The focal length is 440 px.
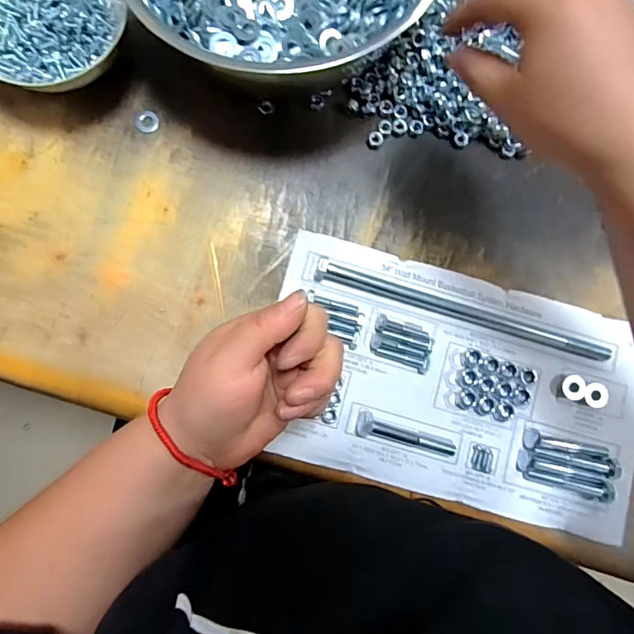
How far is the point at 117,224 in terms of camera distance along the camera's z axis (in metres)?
0.36

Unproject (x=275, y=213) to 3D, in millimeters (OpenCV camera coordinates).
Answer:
(-37, -91, 384)

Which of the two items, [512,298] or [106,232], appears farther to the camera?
[512,298]

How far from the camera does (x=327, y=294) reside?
1.243ft

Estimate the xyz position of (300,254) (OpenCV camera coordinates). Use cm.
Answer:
(-1.4, -5.4, 37.8)

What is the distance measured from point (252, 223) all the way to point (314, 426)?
0.594 ft

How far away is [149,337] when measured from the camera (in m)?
0.36

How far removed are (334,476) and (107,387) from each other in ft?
0.66

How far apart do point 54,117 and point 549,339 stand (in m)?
0.47

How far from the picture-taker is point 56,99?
14.19 inches

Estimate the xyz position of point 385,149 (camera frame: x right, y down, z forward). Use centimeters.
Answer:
(6.2, -15.2, 39.9)

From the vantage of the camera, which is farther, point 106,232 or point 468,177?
point 468,177

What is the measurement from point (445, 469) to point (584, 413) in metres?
0.13

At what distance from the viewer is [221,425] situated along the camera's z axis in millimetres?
241

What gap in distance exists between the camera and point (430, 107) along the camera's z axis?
39.5 centimetres

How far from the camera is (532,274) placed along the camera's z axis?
41.3cm

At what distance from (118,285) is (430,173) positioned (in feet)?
0.96

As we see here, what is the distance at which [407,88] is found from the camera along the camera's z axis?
388 millimetres

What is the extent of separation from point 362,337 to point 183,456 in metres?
0.19

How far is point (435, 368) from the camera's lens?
0.39 metres
